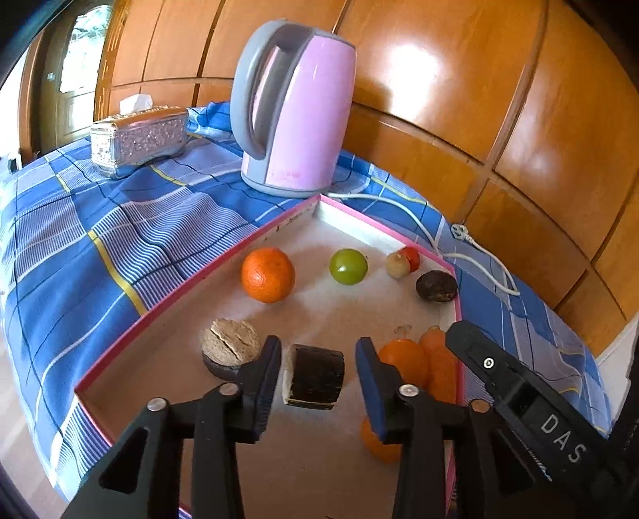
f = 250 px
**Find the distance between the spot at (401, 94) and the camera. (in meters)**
~0.35 m

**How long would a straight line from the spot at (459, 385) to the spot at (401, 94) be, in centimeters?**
~48 cm

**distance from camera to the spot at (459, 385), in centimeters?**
~13 cm

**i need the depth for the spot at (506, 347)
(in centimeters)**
~24 cm

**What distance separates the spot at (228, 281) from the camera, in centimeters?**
~16 cm

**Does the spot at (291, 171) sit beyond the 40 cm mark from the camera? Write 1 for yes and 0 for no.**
0

